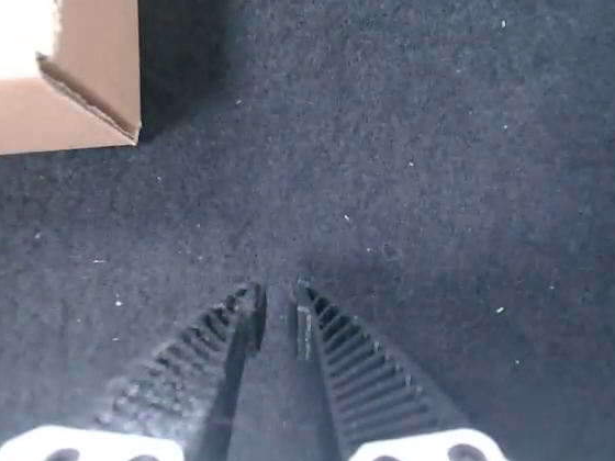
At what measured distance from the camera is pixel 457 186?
0.161 metres

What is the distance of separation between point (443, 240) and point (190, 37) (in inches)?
4.30

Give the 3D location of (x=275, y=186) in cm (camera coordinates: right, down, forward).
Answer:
(-1.1, -1.5, 16.5)

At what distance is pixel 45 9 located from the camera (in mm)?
112

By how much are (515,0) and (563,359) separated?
4.58 inches

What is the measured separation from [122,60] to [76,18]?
0.030 metres

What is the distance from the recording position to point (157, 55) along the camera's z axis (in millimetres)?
170

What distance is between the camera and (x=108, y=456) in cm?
7.4

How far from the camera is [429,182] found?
0.531 feet

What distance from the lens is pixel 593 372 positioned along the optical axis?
155 mm

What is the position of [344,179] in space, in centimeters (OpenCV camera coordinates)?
(1.2, -1.7, 16.4)

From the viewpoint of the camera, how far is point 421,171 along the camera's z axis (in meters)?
0.162

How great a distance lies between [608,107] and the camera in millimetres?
159

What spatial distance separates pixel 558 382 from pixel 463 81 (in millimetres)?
99

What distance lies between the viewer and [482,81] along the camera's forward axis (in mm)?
163

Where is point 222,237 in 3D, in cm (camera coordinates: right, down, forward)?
(-2.8, 0.2, 16.4)

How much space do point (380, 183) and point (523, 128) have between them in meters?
0.049
